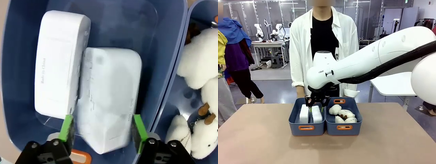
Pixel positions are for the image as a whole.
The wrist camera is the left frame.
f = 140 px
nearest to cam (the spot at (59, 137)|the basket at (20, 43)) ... spot at (59, 137)
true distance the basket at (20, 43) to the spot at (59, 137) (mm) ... 147
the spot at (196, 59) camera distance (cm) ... 16
